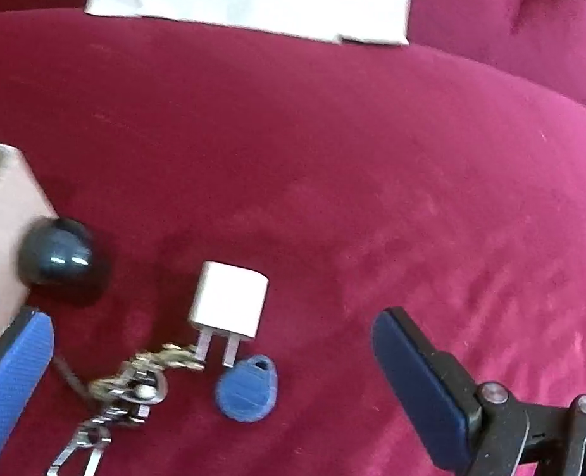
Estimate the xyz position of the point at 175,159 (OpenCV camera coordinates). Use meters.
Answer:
(-0.071, -0.048, 0.227)

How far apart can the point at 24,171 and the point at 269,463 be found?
176 mm

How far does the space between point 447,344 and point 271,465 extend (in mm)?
111

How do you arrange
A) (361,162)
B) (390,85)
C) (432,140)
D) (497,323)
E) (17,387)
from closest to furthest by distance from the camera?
(17,387) → (497,323) → (361,162) → (432,140) → (390,85)

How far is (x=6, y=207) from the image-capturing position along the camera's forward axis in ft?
0.44

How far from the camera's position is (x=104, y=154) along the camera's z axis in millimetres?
221

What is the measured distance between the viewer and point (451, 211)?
239 millimetres

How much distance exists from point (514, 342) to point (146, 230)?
0.23 m

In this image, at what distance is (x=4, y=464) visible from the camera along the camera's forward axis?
13.0 cm

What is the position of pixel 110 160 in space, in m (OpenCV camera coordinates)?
(-0.113, -0.048, 0.220)

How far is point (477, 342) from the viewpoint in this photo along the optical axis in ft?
0.66

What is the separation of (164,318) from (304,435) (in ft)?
0.30

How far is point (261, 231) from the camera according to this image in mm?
214

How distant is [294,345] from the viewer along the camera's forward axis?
0.619 ft

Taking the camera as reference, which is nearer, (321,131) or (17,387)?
(17,387)

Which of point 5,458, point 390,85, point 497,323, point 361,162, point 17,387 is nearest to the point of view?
point 17,387

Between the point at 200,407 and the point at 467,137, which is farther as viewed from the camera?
the point at 467,137

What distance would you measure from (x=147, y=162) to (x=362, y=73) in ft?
0.60

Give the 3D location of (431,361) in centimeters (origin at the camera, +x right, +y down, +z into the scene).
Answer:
(3.5, 3.0, 8.8)

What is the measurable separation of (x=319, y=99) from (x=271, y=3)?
0.385 ft

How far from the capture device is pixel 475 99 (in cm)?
30.0

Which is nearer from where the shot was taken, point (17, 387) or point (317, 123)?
point (17, 387)

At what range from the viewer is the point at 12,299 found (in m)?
0.16
